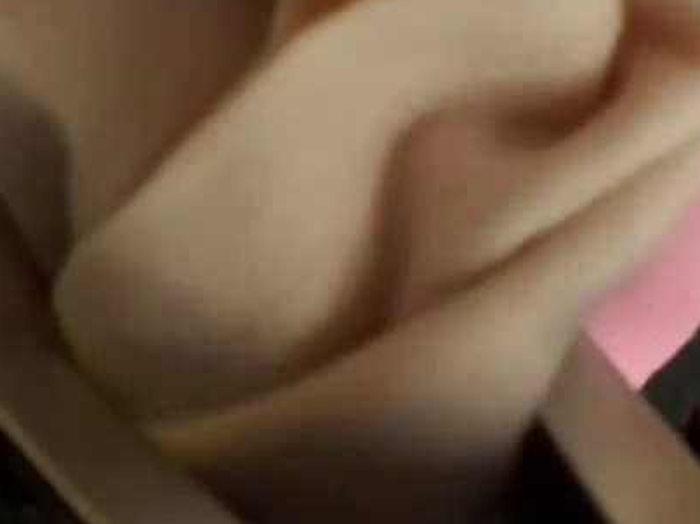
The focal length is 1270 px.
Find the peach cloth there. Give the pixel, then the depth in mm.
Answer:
[480, 127], 118 mm

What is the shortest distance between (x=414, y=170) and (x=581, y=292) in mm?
18

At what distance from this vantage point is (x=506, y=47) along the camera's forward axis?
0.11 meters

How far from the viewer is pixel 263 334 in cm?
11.7

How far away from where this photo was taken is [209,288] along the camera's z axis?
0.12m

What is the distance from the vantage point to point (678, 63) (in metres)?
0.12

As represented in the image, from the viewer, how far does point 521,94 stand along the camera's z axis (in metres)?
0.12

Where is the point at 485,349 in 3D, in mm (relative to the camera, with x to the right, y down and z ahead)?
(11, 7, 116)

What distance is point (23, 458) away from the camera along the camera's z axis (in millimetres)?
107

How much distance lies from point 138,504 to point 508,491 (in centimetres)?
3.8

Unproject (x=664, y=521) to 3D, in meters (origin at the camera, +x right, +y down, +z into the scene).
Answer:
(0.023, 0.019, 0.106)

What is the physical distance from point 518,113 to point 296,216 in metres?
0.02

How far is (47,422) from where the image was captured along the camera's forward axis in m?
0.11

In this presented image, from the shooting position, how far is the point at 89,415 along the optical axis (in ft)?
0.36
